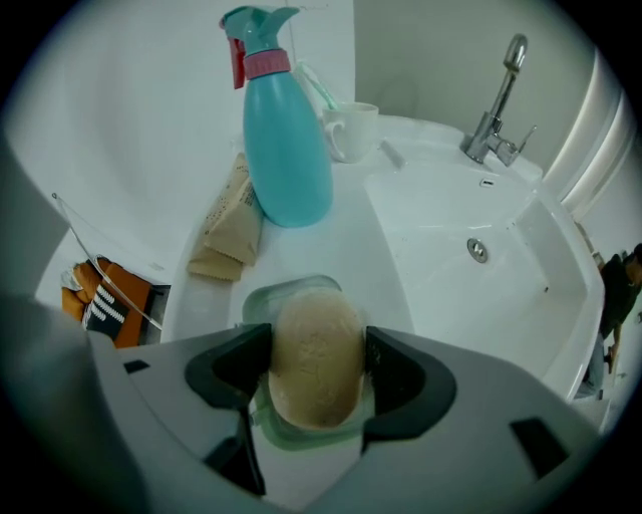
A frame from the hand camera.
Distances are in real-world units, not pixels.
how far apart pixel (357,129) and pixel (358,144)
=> 2.2 centimeters
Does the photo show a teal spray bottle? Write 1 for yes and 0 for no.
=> 1
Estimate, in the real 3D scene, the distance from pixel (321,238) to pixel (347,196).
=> 7.0 centimeters
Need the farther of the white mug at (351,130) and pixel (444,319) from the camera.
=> Pixel (444,319)
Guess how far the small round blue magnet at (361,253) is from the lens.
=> Not in this picture
